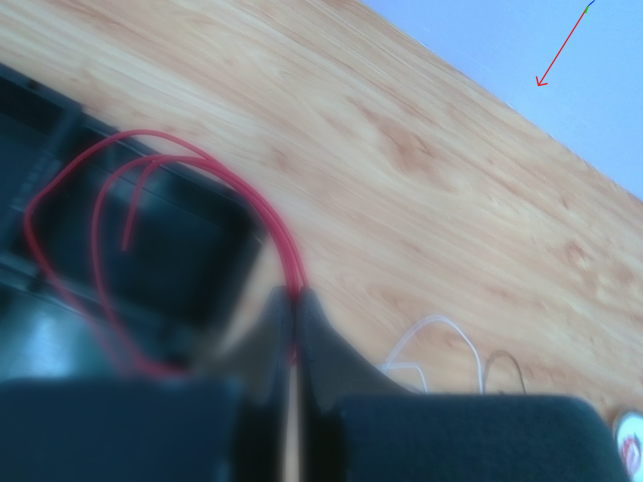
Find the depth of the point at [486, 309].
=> 55.0 centimetres
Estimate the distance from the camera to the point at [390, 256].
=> 49.8 centimetres
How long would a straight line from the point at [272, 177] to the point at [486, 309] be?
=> 31.4 centimetres
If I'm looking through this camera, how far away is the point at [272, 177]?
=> 44.7 centimetres
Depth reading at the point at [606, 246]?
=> 67.7 centimetres
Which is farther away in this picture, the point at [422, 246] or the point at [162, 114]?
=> the point at [422, 246]
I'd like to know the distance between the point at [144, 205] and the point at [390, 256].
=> 26.8 centimetres
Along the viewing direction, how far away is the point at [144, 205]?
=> 38.4 centimetres
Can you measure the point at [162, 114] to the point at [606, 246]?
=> 65.4 centimetres
